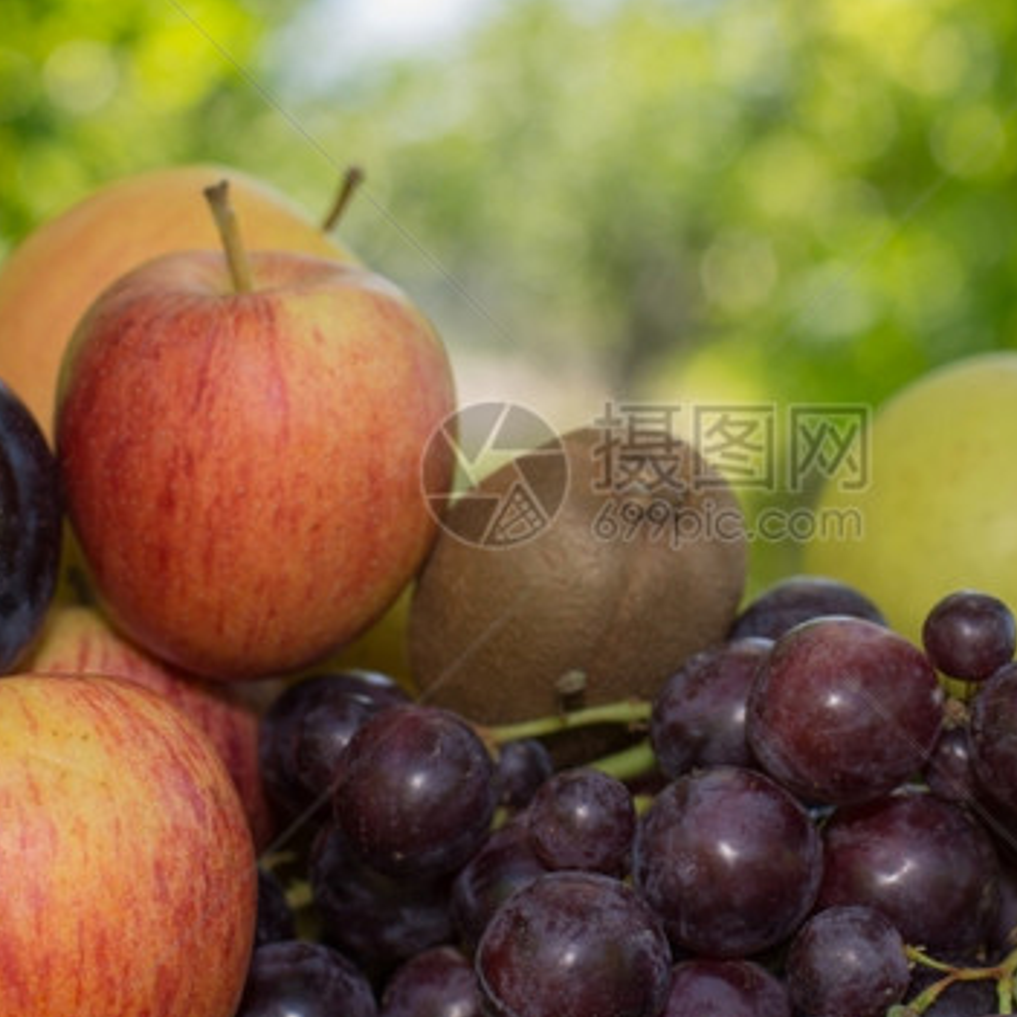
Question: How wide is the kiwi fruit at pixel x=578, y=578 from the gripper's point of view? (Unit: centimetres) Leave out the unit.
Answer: 5.6

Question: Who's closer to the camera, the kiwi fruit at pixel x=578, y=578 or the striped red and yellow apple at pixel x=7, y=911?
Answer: striped red and yellow apple

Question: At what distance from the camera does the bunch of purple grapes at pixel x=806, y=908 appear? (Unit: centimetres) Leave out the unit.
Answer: 39.3

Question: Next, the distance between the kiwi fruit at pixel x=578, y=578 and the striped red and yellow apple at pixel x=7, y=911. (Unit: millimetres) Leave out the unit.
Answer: 102

